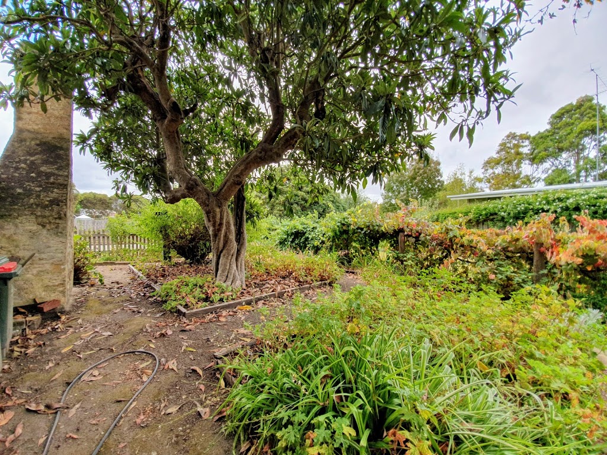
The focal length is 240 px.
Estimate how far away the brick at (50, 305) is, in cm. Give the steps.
Edges: (38, 308), (60, 301)
True size: about 27.3 cm
Size in pixels = sqrt((60 - 38)^2 + (308 - 301)^2) = 23 px
Distance from the camera = focal length * true size / size in pixels = 240 * 27.3 / 23 = 284.9 cm
